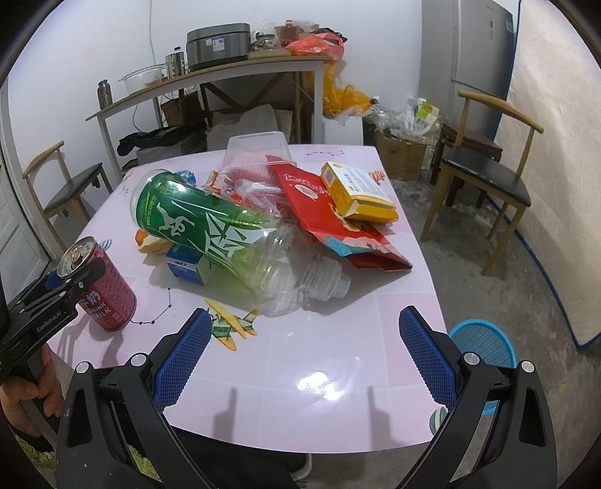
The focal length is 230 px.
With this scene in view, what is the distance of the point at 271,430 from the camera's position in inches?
5.22

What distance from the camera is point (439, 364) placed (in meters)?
0.066

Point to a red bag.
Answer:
[338, 222]

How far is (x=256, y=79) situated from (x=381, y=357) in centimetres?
188.8

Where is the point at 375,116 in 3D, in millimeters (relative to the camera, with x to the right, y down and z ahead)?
(524, -990, 1488)

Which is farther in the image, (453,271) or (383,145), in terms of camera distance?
(383,145)

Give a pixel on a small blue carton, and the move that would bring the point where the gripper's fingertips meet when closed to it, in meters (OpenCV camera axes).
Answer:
(184, 265), offset (-0.127, -0.018, 0.090)

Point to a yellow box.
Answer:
[357,192]

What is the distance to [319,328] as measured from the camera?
0.199 m

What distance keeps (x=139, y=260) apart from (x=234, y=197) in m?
0.171

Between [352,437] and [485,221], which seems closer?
[352,437]

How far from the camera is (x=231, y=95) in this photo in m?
1.509

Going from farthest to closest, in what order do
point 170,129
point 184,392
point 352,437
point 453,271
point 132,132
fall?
point 132,132, point 170,129, point 453,271, point 184,392, point 352,437

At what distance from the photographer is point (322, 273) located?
19.9cm

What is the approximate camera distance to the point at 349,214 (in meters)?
0.270

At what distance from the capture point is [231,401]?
148mm

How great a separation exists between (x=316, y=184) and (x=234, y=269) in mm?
183

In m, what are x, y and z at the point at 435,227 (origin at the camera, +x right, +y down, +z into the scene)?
(0.658, -0.103, 1.041)

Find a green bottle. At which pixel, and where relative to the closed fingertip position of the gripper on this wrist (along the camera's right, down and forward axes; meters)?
(203, 222), offset (-0.089, -0.059, 0.057)

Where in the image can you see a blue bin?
[485, 342]

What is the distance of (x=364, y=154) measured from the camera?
47.4cm

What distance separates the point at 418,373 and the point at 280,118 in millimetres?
1488
